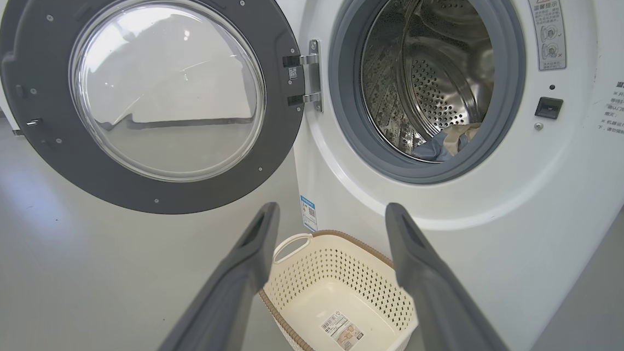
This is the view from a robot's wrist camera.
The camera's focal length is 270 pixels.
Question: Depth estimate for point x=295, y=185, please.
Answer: 1019 mm.

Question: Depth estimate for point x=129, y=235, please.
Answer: 834 mm.

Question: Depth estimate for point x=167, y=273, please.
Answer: 694 mm.

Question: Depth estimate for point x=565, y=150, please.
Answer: 257 mm.

